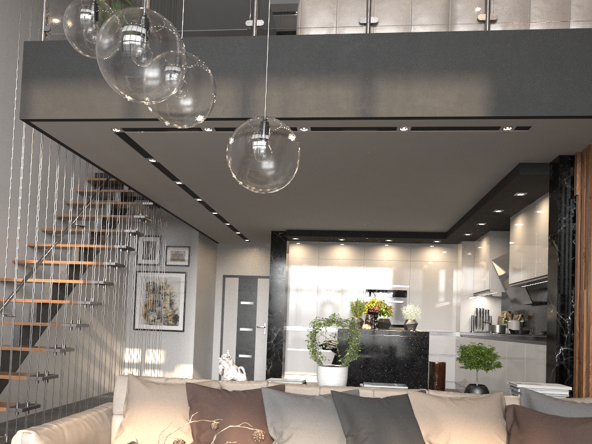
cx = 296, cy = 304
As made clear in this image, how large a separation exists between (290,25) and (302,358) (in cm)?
541

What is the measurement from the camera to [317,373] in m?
3.41

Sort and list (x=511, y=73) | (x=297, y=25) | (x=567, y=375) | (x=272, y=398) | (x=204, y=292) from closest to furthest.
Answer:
(x=272, y=398)
(x=511, y=73)
(x=297, y=25)
(x=567, y=375)
(x=204, y=292)

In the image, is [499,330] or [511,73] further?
[499,330]

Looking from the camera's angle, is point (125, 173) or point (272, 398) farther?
point (125, 173)

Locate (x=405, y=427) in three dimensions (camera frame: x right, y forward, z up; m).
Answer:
(0.58, 2.68, -0.65)

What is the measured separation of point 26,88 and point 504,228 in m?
5.62

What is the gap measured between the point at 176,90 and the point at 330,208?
5.04 meters

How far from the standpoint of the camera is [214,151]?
4371 mm

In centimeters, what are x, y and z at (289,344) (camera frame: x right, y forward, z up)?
(-10, 828, -66)

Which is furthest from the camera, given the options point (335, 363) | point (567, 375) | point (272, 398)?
point (335, 363)

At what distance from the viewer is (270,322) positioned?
8.00 metres

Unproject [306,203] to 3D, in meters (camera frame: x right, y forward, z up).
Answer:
(0.12, 6.13, 1.23)

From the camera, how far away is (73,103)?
3.77m

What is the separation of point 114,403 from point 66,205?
434 centimetres

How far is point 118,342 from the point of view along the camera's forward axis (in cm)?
819

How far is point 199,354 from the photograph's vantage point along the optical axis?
8631mm

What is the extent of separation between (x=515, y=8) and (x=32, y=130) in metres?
5.11

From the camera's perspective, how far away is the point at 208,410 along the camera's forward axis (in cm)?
279

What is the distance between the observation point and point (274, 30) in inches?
325

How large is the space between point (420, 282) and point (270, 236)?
2580 millimetres

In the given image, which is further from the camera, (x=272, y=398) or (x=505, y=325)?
(x=505, y=325)

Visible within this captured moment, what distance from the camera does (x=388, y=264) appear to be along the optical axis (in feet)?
26.8
